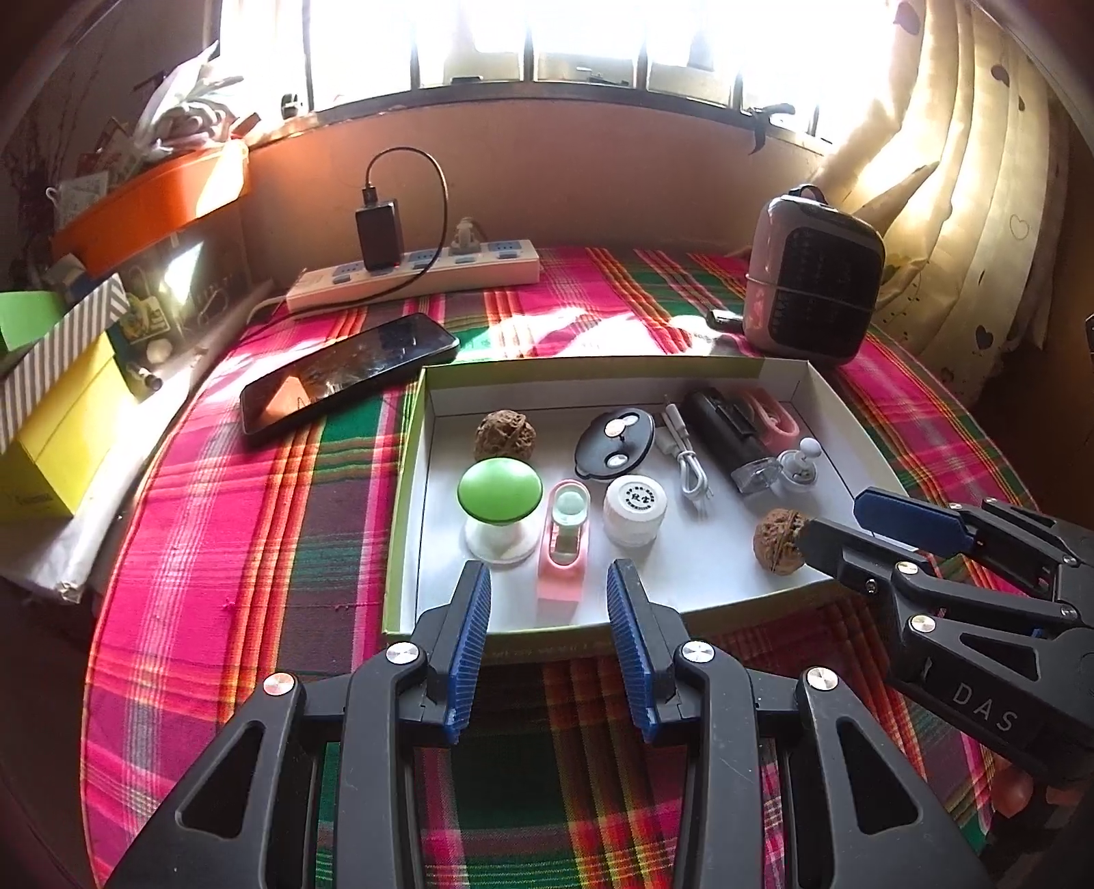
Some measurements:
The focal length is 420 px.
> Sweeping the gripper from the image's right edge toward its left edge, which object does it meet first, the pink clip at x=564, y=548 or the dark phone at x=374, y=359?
the pink clip
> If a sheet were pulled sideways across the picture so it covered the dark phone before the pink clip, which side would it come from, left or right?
left
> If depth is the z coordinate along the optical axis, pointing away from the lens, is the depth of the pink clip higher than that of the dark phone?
no
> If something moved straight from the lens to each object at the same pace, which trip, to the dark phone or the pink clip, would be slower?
the dark phone
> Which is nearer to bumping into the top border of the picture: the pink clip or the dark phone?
the dark phone
